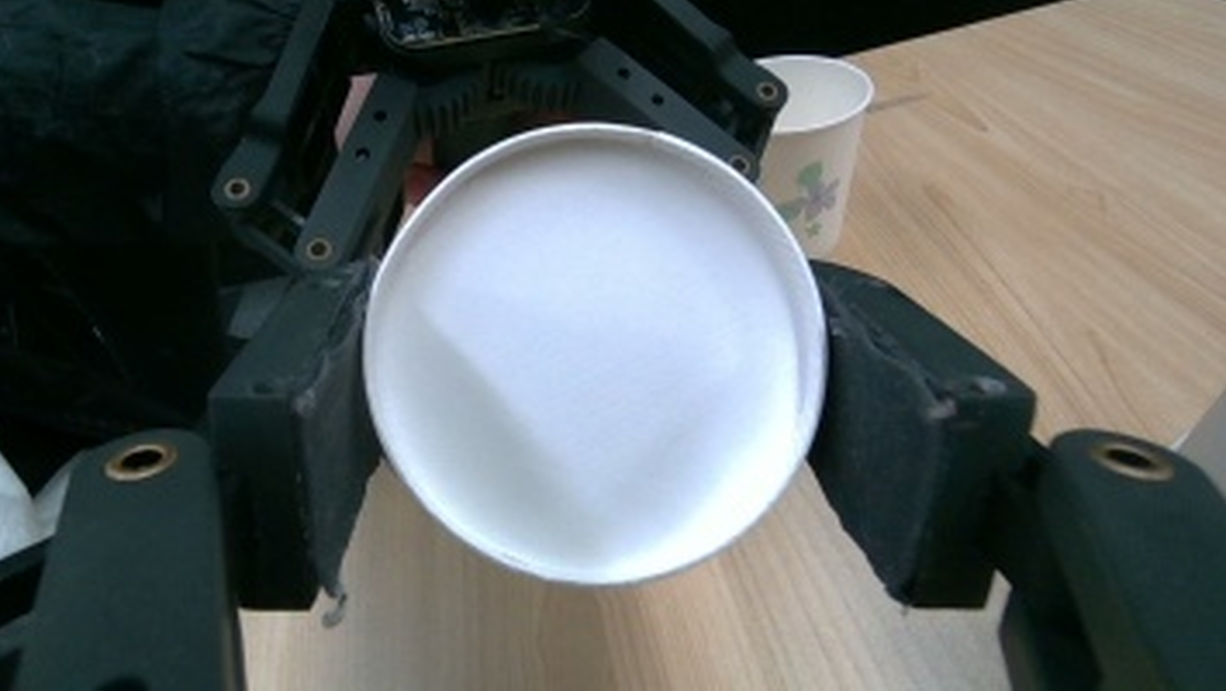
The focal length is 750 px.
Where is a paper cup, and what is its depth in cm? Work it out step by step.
Location: (592, 347)
Edges: (594, 126), (594, 582)
Span in the image = 582 − 126 = 456 px
Real span ≈ 5.2 cm
Distance from the camera = focal length × real span / span in the image = 750 × 5.2 / 456 = 8.6 cm
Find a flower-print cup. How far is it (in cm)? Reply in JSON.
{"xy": [813, 150], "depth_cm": 31.5}
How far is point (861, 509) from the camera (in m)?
0.08
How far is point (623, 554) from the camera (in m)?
0.09
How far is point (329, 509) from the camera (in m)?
0.08
